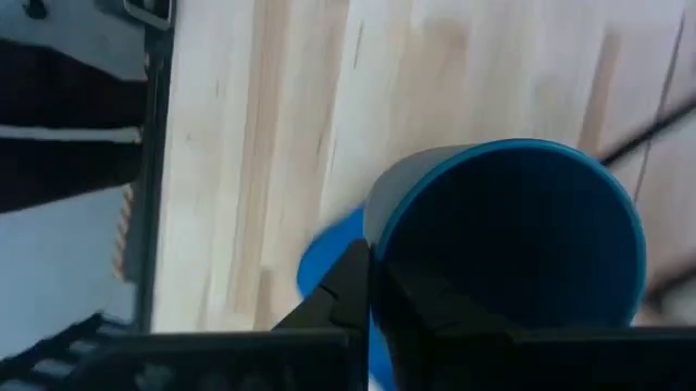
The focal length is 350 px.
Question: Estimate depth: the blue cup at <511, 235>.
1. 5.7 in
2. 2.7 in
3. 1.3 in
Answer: 1

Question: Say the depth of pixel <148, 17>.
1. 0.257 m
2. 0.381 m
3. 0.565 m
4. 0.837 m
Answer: 1

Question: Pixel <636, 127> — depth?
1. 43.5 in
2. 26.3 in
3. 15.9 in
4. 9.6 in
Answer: 4

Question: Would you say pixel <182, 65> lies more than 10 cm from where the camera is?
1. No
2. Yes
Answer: 2

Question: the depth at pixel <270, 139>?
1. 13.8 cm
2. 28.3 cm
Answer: 2

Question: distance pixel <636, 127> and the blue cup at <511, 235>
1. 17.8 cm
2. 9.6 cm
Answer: 1

